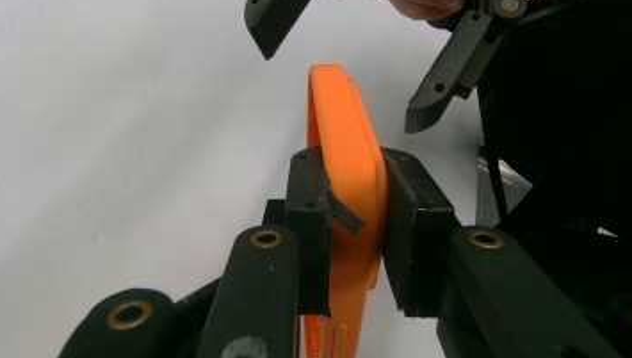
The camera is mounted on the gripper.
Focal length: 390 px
the surface at [602, 146] camera range - 29 centimeters
nearer item, the surface at [378, 2] vs the surface at [226, 255] - The surface at [226, 255]
the surface at [540, 171] vs the surface at [118, 221] depth delta - 11 centimeters
